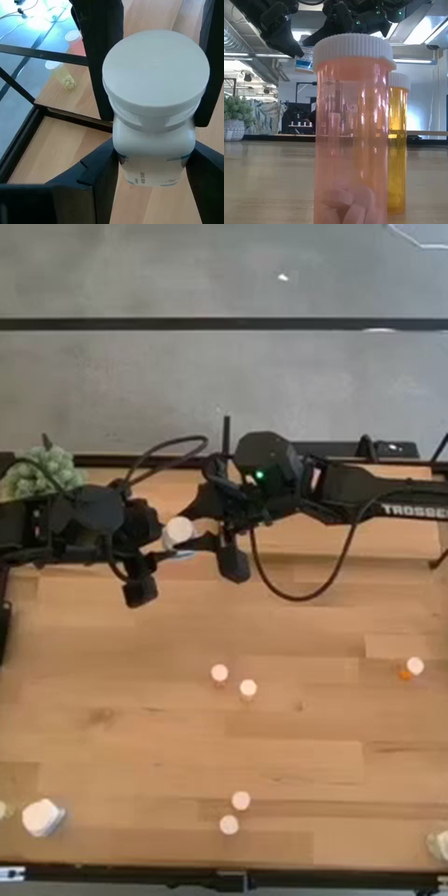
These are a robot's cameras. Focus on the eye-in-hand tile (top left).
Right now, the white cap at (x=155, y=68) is 5 centimetres from the gripper tips.
